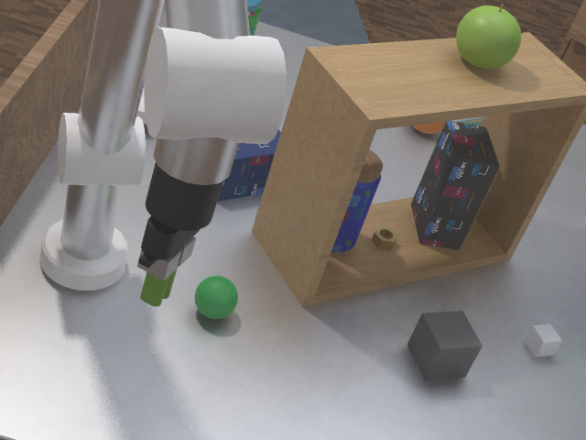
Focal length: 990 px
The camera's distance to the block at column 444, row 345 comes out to 1.25 m.
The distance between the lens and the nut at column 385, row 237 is 1.45 m.
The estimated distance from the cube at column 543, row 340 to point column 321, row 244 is 0.34 m.
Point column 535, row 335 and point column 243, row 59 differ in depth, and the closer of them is point column 243, row 59.
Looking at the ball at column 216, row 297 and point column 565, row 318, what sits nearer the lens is the ball at column 216, row 297.
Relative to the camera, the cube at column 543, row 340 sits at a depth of 1.35 m.
